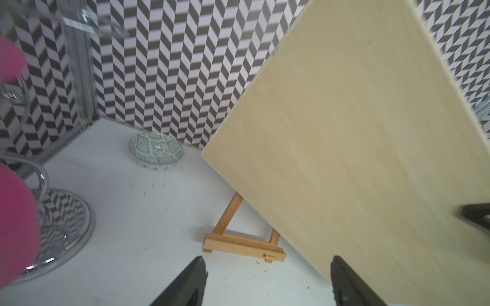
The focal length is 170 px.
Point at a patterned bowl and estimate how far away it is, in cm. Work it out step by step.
Position in the image: (155, 150)
Endpoints: (152, 169), (159, 133)
Size in the image = √((159 - 152)² + (169 - 133)²) = 37 px
True size ≈ 11.0 cm
Distance from the camera = focal length · true size / size in the image = 170 · 11.0 / 37 = 50.5 cm
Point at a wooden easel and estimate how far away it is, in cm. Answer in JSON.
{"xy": [218, 241], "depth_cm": 36.6}
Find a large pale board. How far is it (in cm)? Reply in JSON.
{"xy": [347, 144], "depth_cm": 21.3}
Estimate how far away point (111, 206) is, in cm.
36.0
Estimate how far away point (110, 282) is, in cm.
28.5
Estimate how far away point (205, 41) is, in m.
0.442
